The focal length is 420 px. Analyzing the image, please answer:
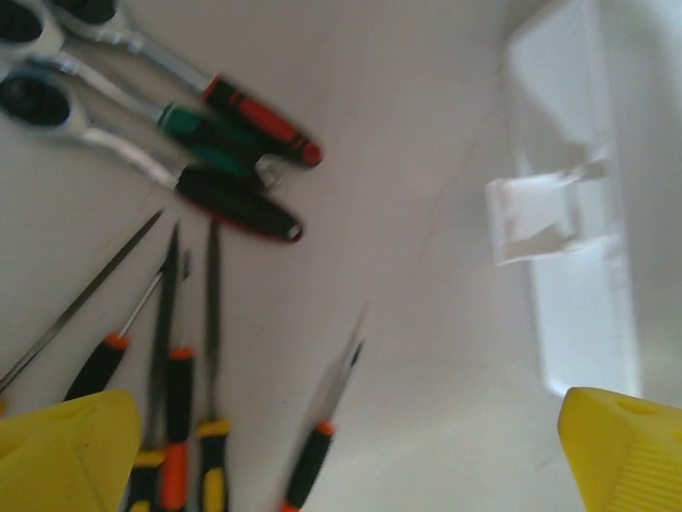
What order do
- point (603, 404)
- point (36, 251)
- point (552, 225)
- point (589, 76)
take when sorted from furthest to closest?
point (552, 225) > point (589, 76) > point (36, 251) > point (603, 404)

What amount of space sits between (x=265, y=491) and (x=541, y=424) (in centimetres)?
19.1

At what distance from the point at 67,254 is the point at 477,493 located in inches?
11.07

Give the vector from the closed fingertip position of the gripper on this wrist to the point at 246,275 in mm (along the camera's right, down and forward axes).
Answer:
(-53, -24, 133)

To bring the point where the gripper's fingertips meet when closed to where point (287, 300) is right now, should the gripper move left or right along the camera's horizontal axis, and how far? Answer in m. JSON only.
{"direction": "left", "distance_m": 0.032}

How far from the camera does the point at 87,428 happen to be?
3.06 inches

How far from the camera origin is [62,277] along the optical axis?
7.85 inches

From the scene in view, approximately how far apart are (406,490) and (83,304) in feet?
0.696

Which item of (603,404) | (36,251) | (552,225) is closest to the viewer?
(603,404)

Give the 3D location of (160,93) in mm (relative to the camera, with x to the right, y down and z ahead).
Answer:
(-93, -83, 213)

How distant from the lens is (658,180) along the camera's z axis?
321 millimetres

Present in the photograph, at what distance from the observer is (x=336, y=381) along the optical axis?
0.796ft

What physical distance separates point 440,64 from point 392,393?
208 millimetres

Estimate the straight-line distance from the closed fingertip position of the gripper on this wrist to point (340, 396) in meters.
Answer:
0.157

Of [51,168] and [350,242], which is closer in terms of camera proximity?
[51,168]

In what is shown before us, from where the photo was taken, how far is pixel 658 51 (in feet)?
1.058

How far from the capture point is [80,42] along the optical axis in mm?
200

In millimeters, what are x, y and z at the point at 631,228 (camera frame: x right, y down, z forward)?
(218, -20, 312)

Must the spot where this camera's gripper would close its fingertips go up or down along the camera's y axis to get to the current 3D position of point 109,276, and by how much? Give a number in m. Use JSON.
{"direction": "up", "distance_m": 0.024}

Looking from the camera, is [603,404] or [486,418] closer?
[603,404]

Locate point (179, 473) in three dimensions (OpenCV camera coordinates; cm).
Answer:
(-8.1, 10.8, 20.7)

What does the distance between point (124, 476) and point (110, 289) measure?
138 millimetres

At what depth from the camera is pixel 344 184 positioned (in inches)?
9.64

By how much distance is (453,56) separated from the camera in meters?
0.268

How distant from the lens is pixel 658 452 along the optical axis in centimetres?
6.6

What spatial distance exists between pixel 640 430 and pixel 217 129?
200 millimetres
